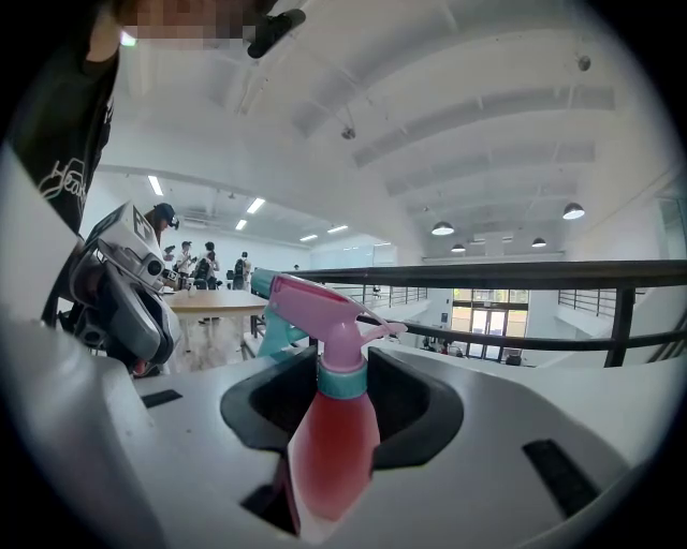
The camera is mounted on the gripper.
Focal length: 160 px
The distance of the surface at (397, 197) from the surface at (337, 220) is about 2.61 m.
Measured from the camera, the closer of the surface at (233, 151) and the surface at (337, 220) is the surface at (233, 151).
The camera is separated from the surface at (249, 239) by 6.67 m.
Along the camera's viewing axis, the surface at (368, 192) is 4.15 m out.
